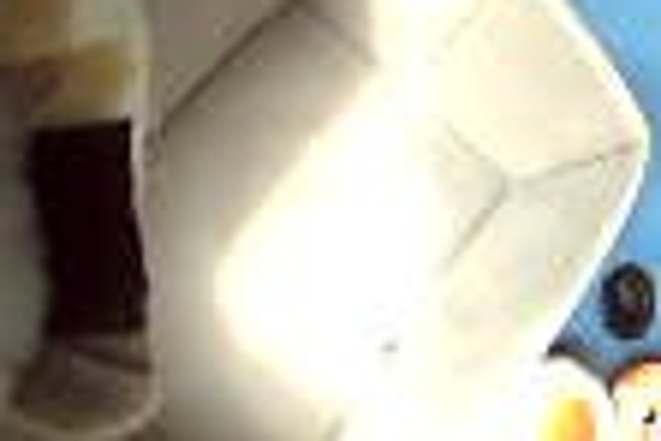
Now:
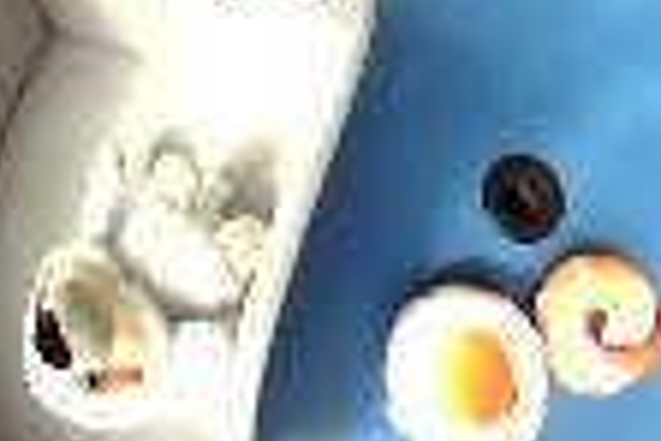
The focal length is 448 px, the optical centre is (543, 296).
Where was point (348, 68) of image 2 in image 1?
[621, 210]
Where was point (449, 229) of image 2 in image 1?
hidden
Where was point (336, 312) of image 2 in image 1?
hidden
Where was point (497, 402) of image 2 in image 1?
out of view
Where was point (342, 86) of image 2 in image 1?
[615, 222]
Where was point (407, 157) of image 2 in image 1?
hidden
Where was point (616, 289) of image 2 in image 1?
out of view
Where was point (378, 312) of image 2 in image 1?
hidden
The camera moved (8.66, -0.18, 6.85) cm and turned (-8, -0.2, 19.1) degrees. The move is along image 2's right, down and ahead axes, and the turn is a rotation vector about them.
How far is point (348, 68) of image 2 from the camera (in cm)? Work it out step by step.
In image 1: (621, 210)
Lens distortion: too large to triangulate
Depth by eye ≈ 13.8 cm
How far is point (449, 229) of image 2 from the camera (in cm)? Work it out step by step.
In image 1: hidden, so can't triangulate
Depth by eye ≈ 32.4 cm
